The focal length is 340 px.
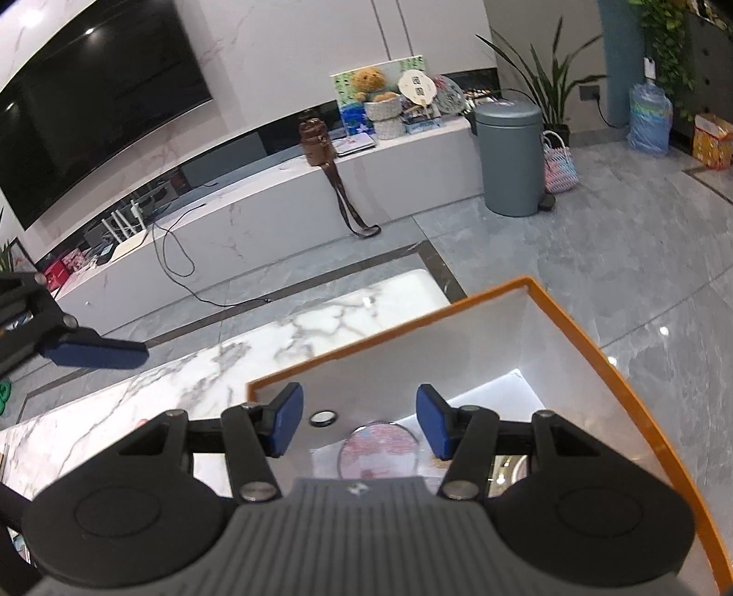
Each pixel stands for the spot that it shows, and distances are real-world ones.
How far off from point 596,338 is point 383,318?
661 mm

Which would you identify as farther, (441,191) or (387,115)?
(441,191)

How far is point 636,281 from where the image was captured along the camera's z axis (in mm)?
808

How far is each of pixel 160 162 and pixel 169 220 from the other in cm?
27.3

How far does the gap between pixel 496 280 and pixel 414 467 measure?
82.1cm

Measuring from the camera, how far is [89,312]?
1290 mm

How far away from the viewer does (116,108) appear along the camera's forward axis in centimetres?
93.6

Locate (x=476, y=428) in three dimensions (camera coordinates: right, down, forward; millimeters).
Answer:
(28, 33, 81)

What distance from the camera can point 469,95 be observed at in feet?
4.051

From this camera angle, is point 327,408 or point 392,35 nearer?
point 327,408

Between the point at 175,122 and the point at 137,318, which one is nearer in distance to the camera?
the point at 175,122

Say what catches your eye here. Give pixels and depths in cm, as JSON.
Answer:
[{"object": "round pink tin", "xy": [379, 449], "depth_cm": 26.6}]

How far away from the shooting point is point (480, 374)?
0.282m

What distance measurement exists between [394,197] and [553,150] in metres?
0.683

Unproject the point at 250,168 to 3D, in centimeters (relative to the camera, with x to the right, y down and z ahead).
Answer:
(-50.5, -56.8, 138.3)

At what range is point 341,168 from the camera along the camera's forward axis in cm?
117.9

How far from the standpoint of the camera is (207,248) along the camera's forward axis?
1254 millimetres

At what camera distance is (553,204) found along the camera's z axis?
1135 millimetres
